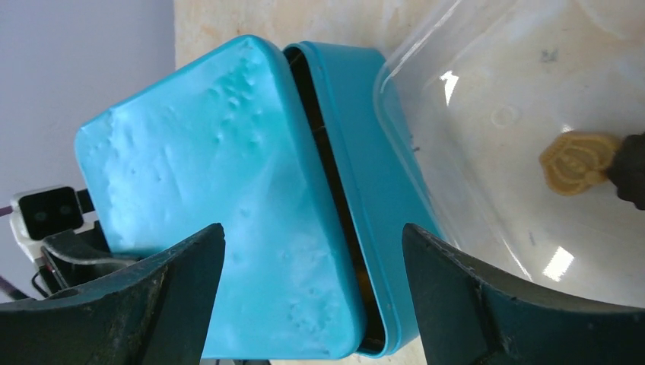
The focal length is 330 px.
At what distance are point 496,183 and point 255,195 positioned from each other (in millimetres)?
126

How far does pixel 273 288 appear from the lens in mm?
189

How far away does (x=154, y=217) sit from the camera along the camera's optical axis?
0.711 ft

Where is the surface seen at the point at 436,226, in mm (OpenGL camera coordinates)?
(69, -26, -199)

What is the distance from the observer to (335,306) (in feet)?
0.57

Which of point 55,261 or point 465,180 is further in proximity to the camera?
point 55,261

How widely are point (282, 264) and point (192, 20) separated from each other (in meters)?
0.43

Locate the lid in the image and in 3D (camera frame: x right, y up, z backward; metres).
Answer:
(236, 175), at (-0.048, 0.005, -0.182)

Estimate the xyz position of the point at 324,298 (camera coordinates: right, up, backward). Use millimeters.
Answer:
(1, -61, -176)

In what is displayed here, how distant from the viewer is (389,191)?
0.18m

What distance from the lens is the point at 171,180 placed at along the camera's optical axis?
0.670 ft

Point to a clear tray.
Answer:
[486, 68]

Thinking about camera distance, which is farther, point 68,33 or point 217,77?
point 68,33

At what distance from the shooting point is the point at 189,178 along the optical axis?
0.20 meters

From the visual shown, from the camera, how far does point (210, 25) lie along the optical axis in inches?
16.50

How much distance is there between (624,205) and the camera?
0.13 m

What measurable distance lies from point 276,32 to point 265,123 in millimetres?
172

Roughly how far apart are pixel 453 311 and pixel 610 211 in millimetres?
93

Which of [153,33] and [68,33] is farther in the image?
[153,33]
